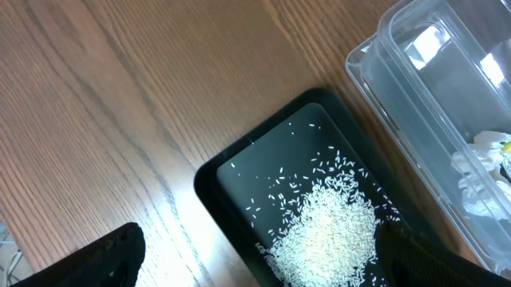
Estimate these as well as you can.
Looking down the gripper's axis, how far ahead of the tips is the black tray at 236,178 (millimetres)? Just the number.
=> 202
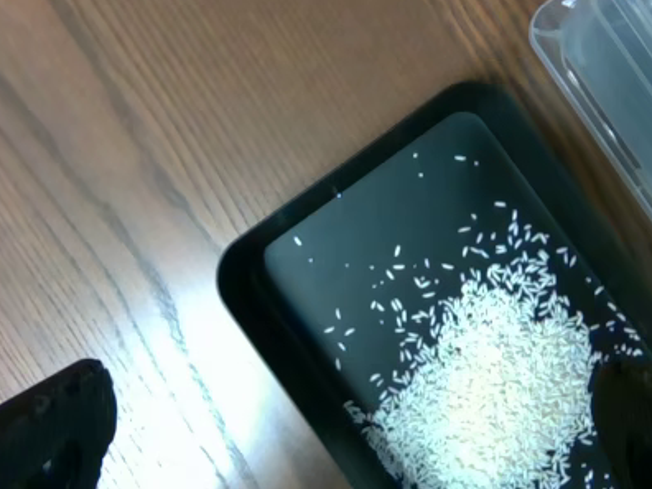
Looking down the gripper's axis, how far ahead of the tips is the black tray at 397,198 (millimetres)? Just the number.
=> 218
